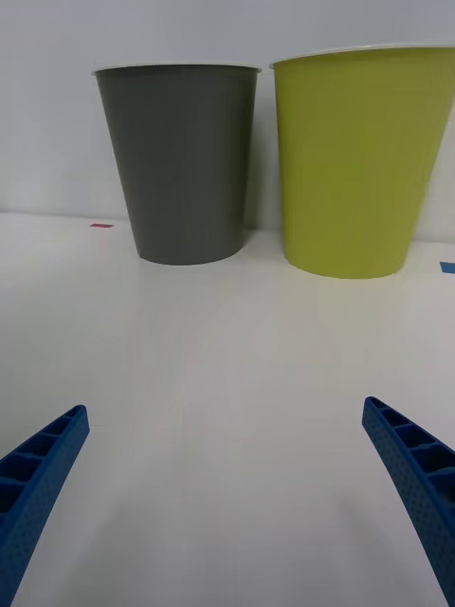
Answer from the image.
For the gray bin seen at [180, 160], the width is 169 millimeters.
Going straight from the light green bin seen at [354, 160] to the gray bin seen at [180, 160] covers 193 millimeters.
